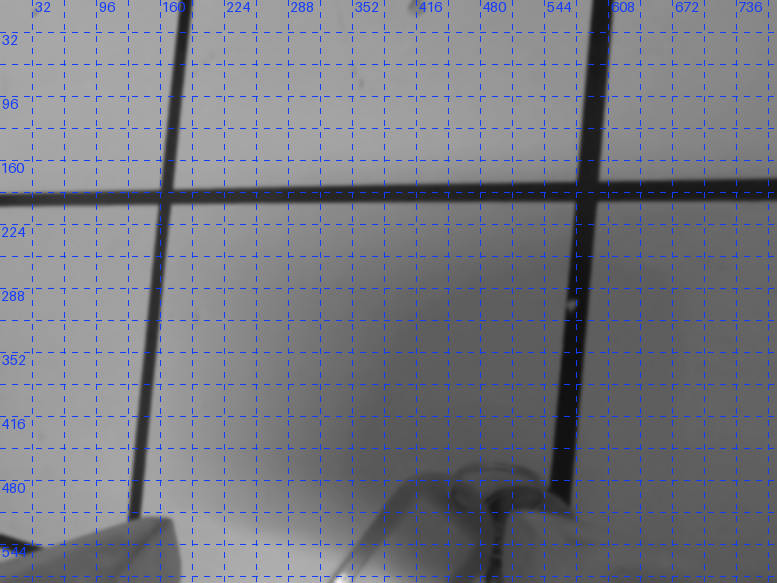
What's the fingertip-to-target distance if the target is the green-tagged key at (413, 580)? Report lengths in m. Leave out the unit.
0.031

